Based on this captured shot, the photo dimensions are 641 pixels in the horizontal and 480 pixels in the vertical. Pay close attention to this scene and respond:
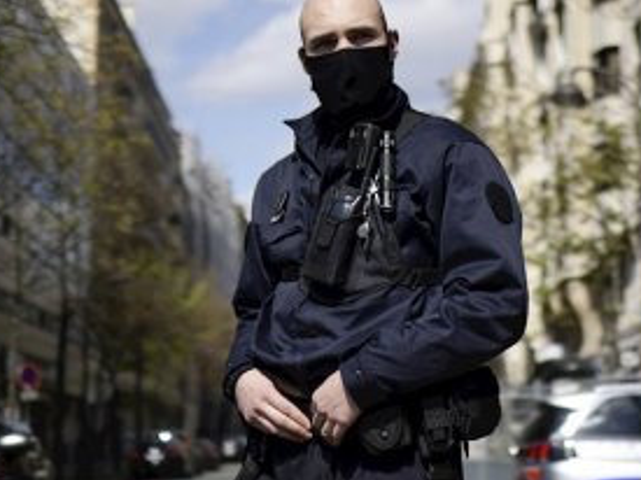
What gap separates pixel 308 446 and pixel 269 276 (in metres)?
0.47

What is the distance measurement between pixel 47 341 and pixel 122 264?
87.6ft

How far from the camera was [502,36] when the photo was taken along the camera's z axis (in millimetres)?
78705

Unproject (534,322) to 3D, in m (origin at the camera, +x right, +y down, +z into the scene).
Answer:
(7.48, 2.89, 64.31)

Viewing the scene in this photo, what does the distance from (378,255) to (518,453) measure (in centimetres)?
1175

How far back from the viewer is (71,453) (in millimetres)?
67549

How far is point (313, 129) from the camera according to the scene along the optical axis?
3870 mm

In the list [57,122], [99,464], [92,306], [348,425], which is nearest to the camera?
[348,425]

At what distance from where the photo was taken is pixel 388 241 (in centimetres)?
358

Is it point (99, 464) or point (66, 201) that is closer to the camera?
point (66, 201)

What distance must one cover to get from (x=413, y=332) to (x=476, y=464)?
2104 cm

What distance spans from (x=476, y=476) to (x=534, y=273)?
2633 centimetres

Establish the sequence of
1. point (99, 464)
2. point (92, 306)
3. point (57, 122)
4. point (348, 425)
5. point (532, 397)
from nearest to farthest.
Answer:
1. point (348, 425)
2. point (532, 397)
3. point (57, 122)
4. point (92, 306)
5. point (99, 464)

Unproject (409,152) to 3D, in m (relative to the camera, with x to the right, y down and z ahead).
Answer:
(0.17, -0.17, 3.64)

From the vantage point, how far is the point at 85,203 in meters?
46.0

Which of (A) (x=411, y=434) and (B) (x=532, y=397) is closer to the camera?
(A) (x=411, y=434)

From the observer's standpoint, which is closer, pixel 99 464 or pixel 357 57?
pixel 357 57

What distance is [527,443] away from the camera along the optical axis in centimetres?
1507

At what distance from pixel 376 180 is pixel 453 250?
244 millimetres

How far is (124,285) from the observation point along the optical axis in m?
54.9

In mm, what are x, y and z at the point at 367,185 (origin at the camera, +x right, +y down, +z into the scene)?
(91, -107, 3628)

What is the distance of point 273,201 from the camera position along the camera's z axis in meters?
3.87

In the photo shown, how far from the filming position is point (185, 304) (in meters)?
70.3
